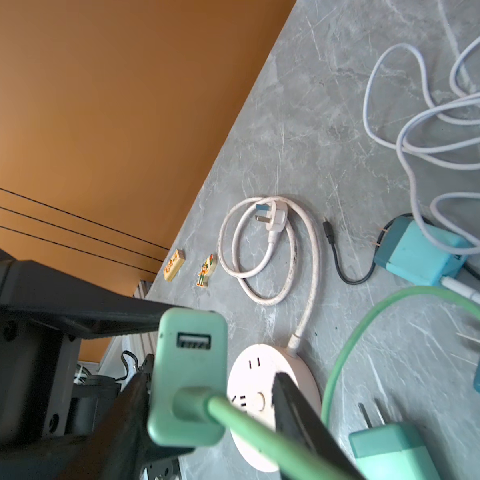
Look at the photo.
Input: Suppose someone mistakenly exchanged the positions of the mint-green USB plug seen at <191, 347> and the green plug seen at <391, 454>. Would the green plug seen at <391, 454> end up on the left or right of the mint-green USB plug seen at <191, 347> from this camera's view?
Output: left
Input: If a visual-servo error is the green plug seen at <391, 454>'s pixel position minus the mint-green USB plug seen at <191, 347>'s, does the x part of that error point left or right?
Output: right
